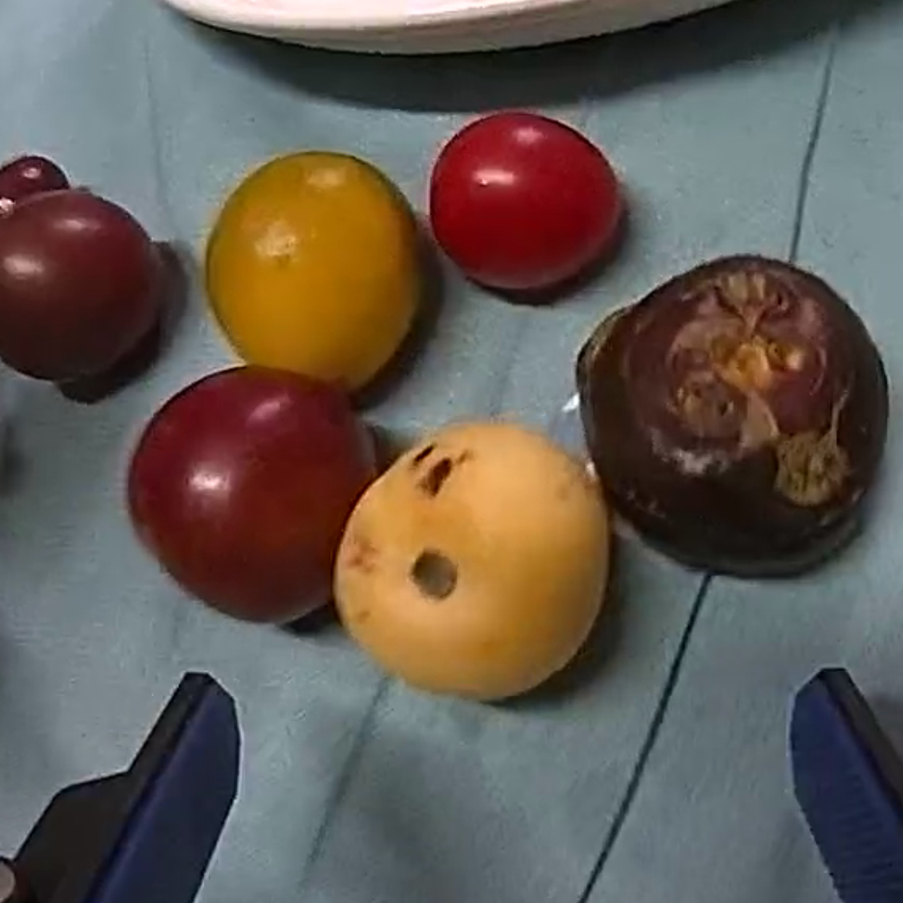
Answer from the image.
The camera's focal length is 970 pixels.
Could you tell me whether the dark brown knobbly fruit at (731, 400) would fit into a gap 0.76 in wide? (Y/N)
N
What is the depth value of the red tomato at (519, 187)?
6.0 in
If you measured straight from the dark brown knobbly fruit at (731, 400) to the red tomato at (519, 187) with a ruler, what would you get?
2.0 in
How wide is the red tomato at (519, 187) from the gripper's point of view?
1.2 in
